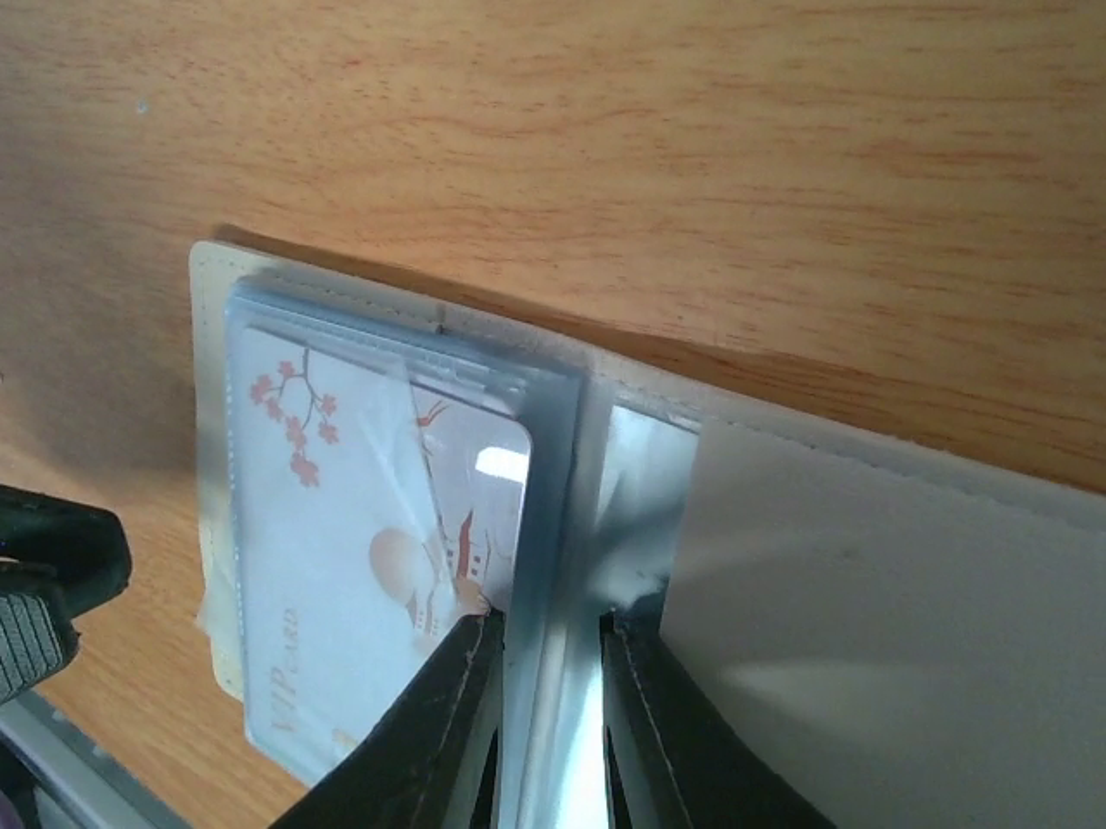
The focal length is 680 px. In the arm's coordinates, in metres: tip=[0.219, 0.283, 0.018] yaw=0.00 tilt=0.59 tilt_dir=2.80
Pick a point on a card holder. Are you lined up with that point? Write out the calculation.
Card holder: pixel (882, 605)
Spot straight below the gripper: (563, 639)
Error right in the image ≈ 0.039 m
Error up in the image ≈ 0.016 m
Image right, in the arm's axes = (cos(yaw), sin(yaw)) = (cos(0.00), sin(0.00)) = (1.000, 0.000)
Image up, in the arm's axes = (-sin(yaw), cos(yaw)) = (0.000, 1.000)
Move = error right × image right + error up × image up = 0.039 × (1.000, 0.000) + 0.016 × (0.000, 1.000) = (0.039, 0.016) m
Goal = tip + move = (0.219, 0.283) + (0.039, 0.016) = (0.258, 0.299) m
Distance to move = √(0.039² + 0.016²) = 0.042 m
Lined up (within 0.02 m)? 0.042 ≥ 0.02, so no
